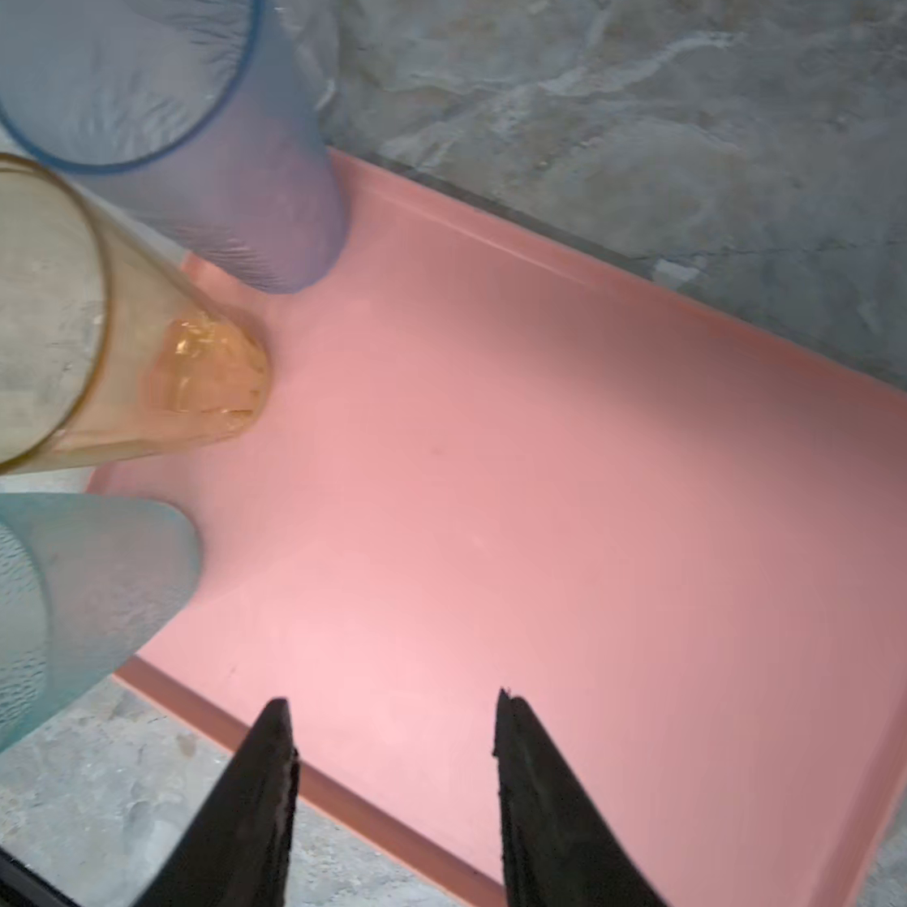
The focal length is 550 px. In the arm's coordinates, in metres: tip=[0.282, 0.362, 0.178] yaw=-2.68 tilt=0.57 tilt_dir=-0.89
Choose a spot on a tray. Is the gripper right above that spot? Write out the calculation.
Tray: pixel (551, 488)
Where the gripper would land: (431, 566)
Gap right in the image ≈ 0.057 m
Gap up in the image ≈ 0.035 m
Image right, in the arm's axes = (cos(yaw), sin(yaw)) = (cos(-2.68), sin(-2.68)) = (-0.895, -0.445)
Image up, in the arm's axes = (-sin(yaw), cos(yaw)) = (0.445, -0.895)
Move = gap right × image right + gap up × image up = 0.057 × (-0.895, -0.445) + 0.035 × (0.445, -0.895) = (-0.035, -0.057) m
Target = tip + move = (0.282, 0.362) + (-0.035, -0.057) = (0.247, 0.305) m
Length of the move = √((-0.035)² + (-0.057)²) = 0.067 m
Lined up (within 0.02 m)? 0.067 ≥ 0.02, so no
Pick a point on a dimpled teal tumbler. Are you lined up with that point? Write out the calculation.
Dimpled teal tumbler: pixel (5, 596)
Where the gripper would land: (431, 566)
Gap right in the image ≈ -0.125 m
Gap up in the image ≈ 0.005 m, after correcting for the viewing angle (in raw pixels, the point is below the landing spot)
Image right, in the arm's axes = (cos(yaw), sin(yaw)) = (cos(-2.68), sin(-2.68)) = (-0.895, -0.445)
Image up, in the arm's axes = (-sin(yaw), cos(yaw)) = (0.445, -0.895)
Move = gap right × image right + gap up × image up = -0.125 × (-0.895, -0.445) + 0.005 × (0.445, -0.895) = (0.114, 0.051) m
Target = tip + move = (0.282, 0.362) + (0.114, 0.051) = (0.396, 0.413) m
Length of the move = √(0.114² + 0.051²) = 0.125 m
Lined up (within 0.02 m)? 0.125 ≥ 0.02, so no
